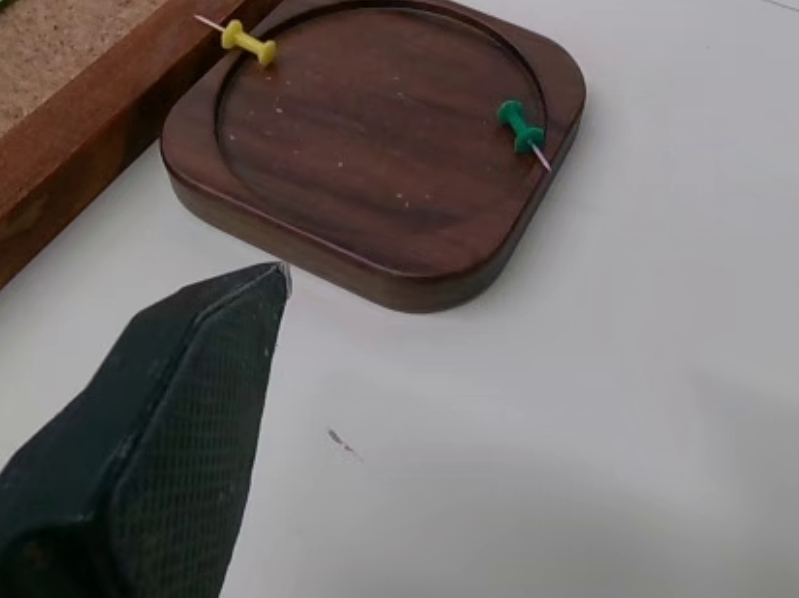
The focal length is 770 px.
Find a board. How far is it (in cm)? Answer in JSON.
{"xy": [356, 157], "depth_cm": 17.7}
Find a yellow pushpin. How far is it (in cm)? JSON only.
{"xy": [236, 37], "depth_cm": 19.2}
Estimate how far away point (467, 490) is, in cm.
13.9
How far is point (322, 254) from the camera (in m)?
0.163
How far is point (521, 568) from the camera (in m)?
0.130
